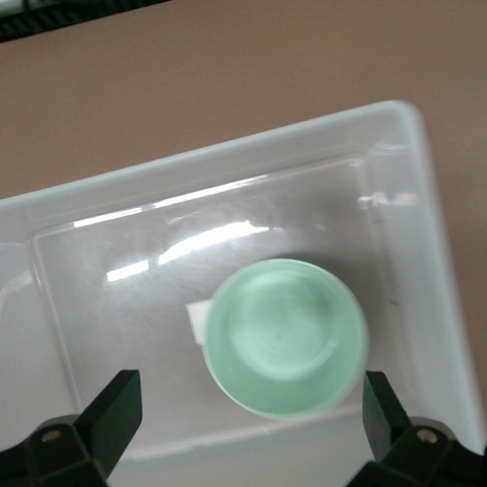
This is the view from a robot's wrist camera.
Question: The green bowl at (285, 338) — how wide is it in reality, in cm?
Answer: about 13.3 centimetres

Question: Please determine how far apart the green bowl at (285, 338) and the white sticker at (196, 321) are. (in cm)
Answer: about 7.9 centimetres

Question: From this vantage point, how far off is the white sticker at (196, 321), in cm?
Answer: about 34.3 centimetres

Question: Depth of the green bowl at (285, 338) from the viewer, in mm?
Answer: about 342 millimetres

